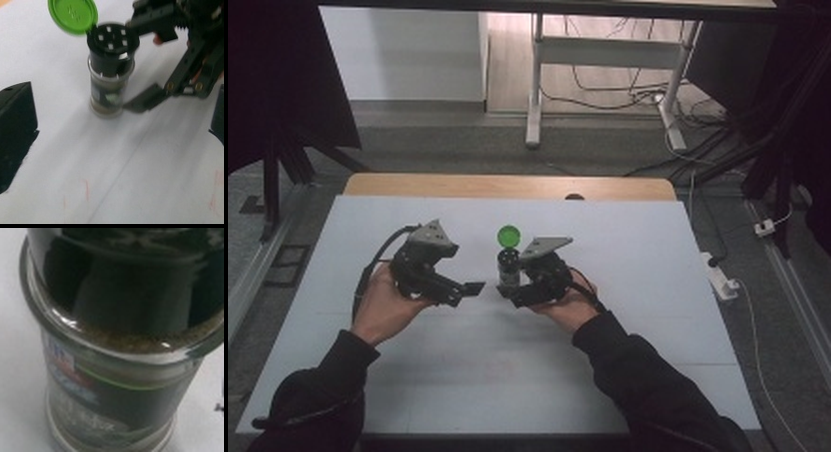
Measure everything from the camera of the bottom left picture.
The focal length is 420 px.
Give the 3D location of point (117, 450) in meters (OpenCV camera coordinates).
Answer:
(0.001, 0.030, 0.118)

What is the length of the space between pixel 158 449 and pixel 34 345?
0.057 m

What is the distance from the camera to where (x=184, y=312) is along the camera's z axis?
6.3cm

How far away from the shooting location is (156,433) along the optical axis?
4.57 inches

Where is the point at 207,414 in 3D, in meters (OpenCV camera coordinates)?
(0.031, 0.024, 0.147)

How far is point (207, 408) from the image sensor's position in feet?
0.484

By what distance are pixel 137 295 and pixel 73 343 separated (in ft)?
0.059

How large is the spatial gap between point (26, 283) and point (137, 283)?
26 millimetres

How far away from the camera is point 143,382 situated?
0.078m

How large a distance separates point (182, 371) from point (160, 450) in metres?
0.065

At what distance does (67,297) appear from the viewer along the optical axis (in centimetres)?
6.4

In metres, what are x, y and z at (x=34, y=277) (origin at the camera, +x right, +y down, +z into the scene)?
(-0.013, -0.011, 0.070)

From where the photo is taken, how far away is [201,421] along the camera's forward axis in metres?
0.145

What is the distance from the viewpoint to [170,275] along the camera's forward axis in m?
0.054

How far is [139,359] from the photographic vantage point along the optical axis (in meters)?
0.069

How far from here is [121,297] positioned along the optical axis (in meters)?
0.058
